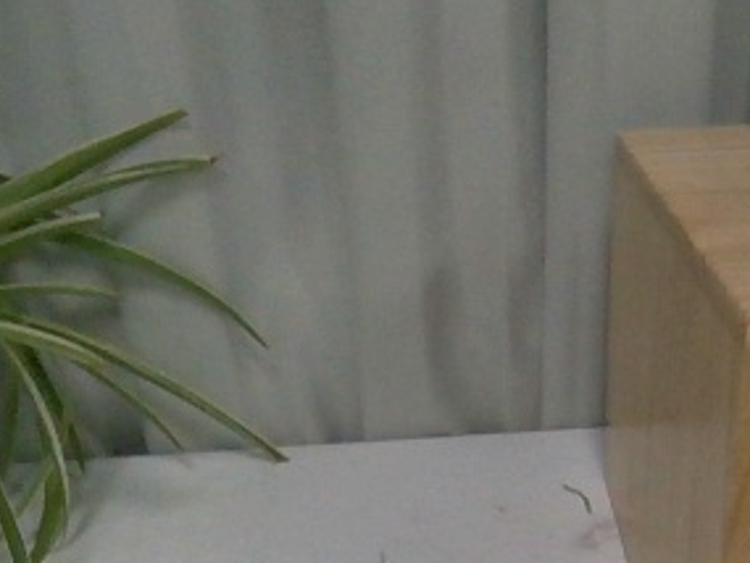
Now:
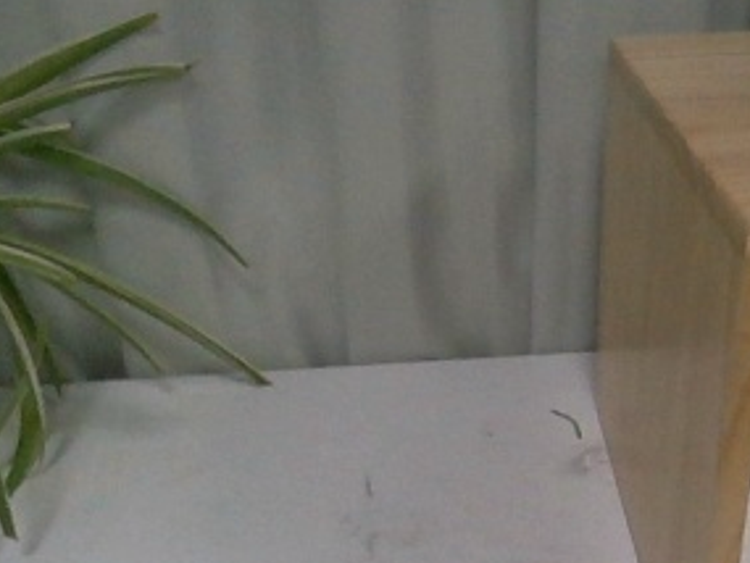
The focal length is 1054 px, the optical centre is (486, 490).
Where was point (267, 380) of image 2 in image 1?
[284, 456]
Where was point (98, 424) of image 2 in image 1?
[120, 499]
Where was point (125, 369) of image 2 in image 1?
[146, 445]
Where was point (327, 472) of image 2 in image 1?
[343, 546]
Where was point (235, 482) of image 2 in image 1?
[253, 557]
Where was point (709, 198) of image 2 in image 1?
[710, 290]
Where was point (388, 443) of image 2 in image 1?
[402, 517]
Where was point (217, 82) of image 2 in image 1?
[240, 173]
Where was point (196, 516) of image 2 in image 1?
out of view
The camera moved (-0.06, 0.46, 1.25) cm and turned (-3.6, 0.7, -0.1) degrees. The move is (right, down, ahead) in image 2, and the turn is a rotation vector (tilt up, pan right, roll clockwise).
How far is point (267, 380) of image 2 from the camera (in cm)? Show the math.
Same point in image 1: (284, 456)
Lens distortion: small
Corrected for the turn = (284, 456) rotated by (3.6, -0.7, 0.1) degrees = (270, 389)
Parallax in y = 389 − 380 = 9 px, too small to triangulate
Depth by eye ≈ 65.3 cm
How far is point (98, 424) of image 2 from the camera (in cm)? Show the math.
Same point in image 1: (120, 499)
Lens distortion: small
Corrected for the turn = (120, 499) rotated by (3.6, -0.7, 0.1) degrees = (105, 432)
Parallax in y = 432 − 424 = 8 px, too small to triangulate
Depth by eye ≈ 61.6 cm
